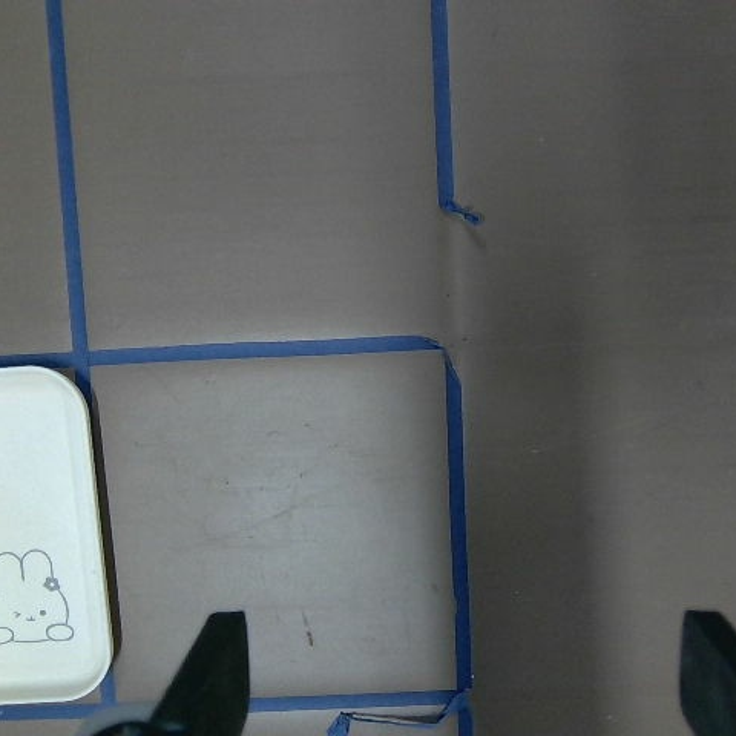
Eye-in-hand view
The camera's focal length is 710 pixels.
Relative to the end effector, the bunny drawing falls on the left.
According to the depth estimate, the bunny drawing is 47.2 centimetres from the camera.
